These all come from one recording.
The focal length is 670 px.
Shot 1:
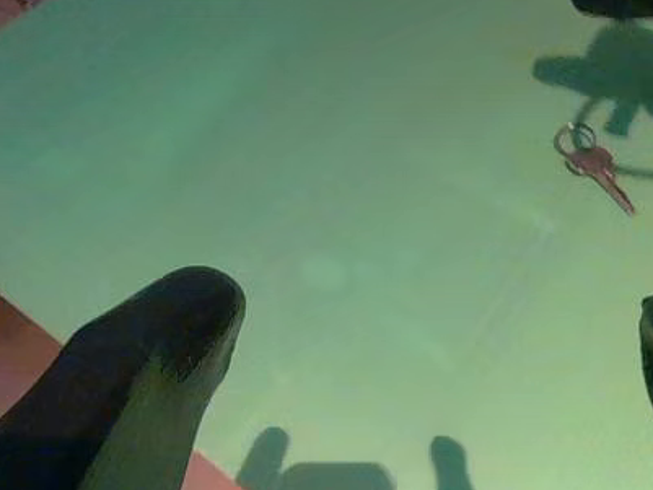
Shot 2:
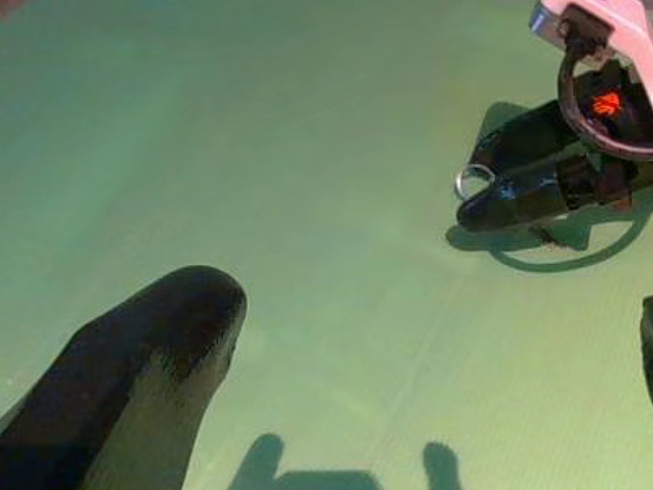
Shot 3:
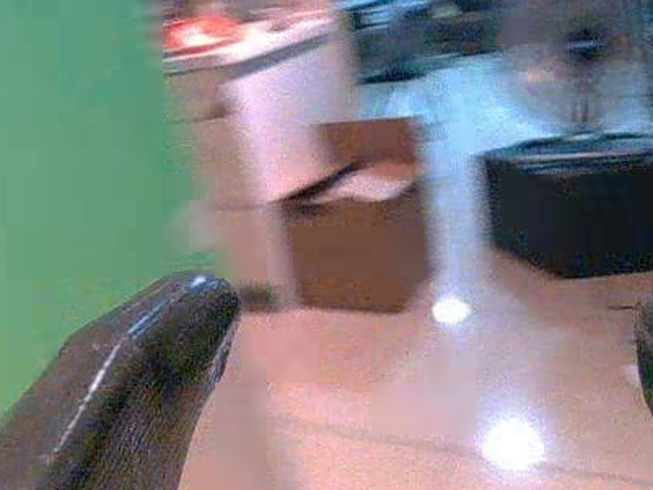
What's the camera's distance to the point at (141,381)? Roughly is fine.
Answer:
74 millimetres
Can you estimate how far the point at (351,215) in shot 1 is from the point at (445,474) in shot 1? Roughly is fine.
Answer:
153 millimetres
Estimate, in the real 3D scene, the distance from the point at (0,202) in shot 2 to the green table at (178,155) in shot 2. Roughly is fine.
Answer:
114 millimetres
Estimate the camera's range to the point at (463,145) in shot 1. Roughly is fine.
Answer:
394 millimetres
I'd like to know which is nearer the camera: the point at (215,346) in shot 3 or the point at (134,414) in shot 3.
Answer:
the point at (134,414) in shot 3
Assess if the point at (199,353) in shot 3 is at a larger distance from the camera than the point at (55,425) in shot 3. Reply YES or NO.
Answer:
YES
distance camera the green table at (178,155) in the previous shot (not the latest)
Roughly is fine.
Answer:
434 millimetres
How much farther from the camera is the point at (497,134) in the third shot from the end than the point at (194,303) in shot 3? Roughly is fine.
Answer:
303 millimetres
